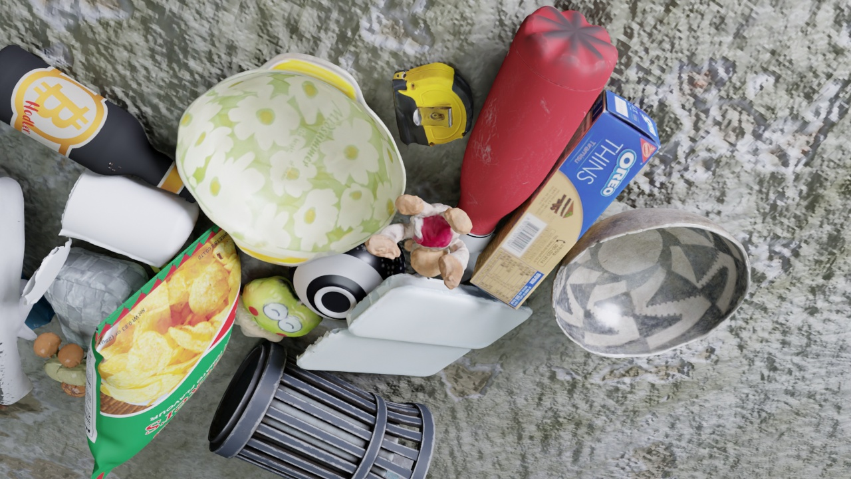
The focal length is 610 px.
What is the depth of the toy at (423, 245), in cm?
53.5
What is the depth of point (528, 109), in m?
0.472
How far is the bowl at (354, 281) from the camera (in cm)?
61.6
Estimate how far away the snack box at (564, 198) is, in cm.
54.1
